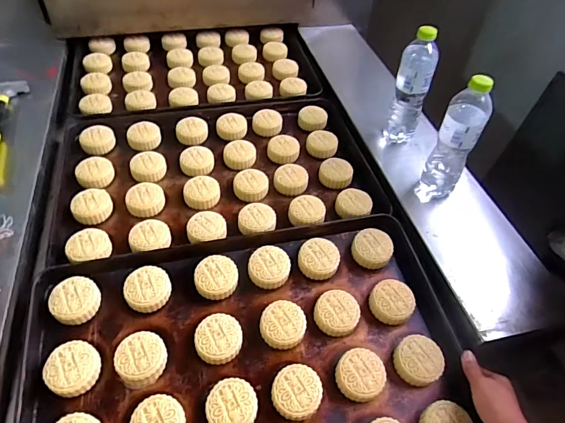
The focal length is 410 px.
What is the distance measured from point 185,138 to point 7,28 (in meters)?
0.667

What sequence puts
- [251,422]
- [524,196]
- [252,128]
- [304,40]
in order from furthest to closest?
[524,196], [304,40], [252,128], [251,422]

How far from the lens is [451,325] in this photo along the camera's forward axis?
61.7 cm

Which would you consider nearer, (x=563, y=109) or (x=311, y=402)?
(x=311, y=402)

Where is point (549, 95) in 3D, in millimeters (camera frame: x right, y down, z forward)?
(781, -341, 1201)

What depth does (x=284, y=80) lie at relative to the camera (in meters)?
1.010

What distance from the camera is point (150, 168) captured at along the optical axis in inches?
31.49

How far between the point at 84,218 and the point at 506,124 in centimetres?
134.0

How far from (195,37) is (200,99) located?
281 mm

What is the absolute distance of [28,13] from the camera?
1.118m

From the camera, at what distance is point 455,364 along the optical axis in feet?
1.933

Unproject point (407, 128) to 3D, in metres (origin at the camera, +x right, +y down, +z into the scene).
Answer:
(0.261, -0.173, 0.855)

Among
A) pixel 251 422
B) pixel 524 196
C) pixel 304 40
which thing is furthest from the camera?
pixel 524 196

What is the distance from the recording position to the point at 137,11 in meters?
1.091

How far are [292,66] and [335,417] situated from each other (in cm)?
81.6

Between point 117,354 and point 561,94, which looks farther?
point 561,94

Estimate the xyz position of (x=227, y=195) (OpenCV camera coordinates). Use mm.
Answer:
(-109, -32, 807)

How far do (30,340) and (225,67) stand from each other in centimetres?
76.2

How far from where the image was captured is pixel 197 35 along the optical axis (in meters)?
1.171

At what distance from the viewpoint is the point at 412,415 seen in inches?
22.10

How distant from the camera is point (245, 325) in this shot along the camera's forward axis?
0.619 metres

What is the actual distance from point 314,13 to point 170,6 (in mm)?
397

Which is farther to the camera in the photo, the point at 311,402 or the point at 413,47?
the point at 413,47
